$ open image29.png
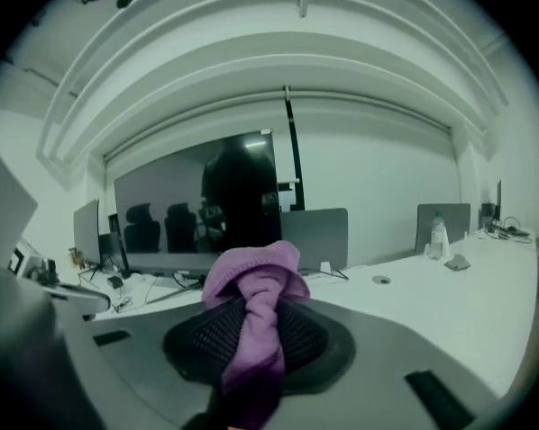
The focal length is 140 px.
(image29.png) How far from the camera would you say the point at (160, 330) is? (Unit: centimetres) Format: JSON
{"answer_cm": 3.6}
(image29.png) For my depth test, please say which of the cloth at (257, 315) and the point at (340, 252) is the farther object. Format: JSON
{"answer": "point at (340, 252)"}
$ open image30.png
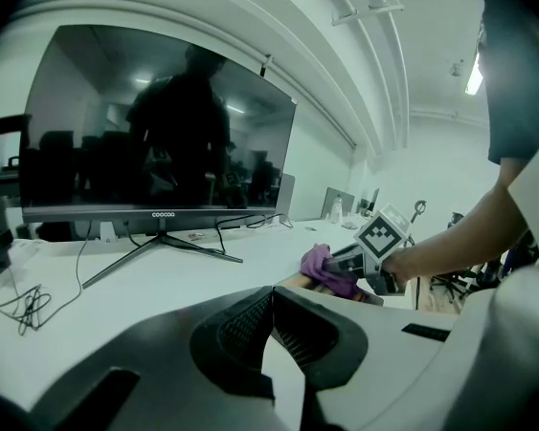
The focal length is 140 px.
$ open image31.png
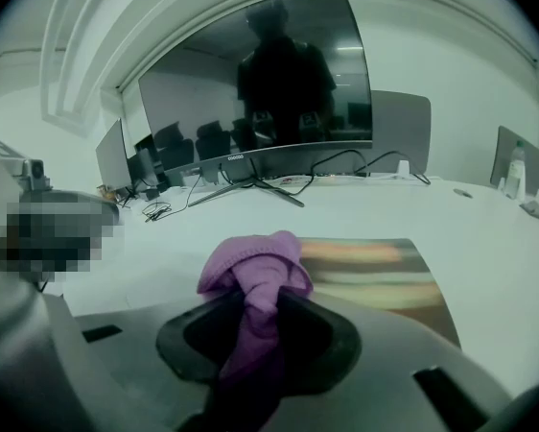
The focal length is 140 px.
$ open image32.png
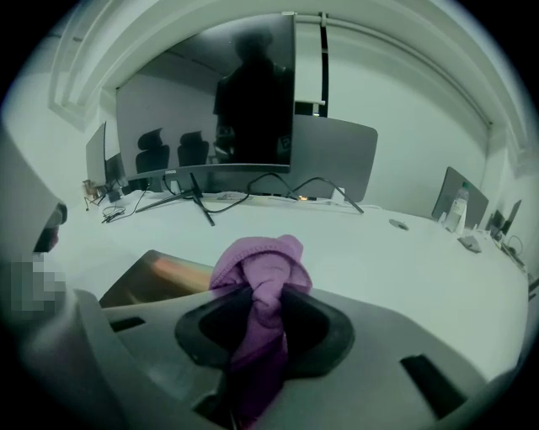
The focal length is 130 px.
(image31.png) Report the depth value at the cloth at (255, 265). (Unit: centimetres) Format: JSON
{"answer_cm": 9.8}
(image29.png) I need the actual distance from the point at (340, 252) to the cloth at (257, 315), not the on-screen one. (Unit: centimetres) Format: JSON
{"answer_cm": 46.9}
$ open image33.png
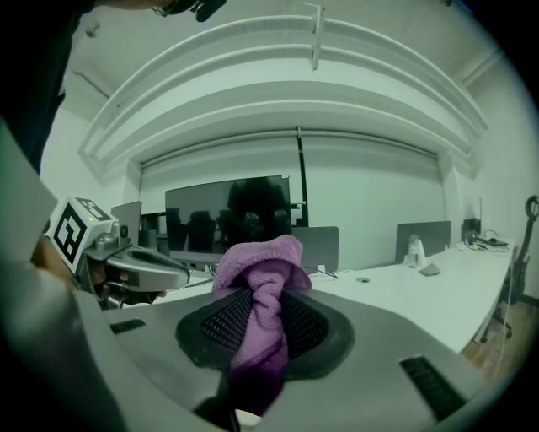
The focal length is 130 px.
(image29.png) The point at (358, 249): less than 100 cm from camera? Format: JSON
{"answer": true}
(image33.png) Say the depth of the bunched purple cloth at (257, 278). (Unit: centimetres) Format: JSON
{"answer_cm": 9.6}
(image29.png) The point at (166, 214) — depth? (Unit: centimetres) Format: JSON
{"answer_cm": 34.1}
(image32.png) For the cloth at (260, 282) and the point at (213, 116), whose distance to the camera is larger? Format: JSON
{"answer": "point at (213, 116)"}
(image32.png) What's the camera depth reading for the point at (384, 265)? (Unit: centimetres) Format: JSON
{"answer_cm": 15.5}
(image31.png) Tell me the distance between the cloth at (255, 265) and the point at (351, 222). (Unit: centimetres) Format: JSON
{"answer_cm": 18.6}
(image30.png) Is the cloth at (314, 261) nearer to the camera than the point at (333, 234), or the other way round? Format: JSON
{"answer": "cloth at (314, 261)"}
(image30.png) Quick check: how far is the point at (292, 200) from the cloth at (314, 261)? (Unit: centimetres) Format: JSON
{"answer_cm": 91.7}
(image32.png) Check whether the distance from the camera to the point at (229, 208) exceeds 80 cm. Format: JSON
{"answer": false}
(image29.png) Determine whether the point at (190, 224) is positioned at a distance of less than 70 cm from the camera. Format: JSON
{"answer": true}
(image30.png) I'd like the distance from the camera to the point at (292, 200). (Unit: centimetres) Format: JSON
{"answer_cm": 119.6}
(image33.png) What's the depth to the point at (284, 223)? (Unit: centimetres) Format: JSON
{"answer_cm": 47.6}
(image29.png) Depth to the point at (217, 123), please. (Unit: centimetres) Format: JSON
{"answer_cm": 74.0}
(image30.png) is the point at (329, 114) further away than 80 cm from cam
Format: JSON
{"answer": true}
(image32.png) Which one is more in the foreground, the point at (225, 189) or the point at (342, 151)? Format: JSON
{"answer": "point at (342, 151)"}
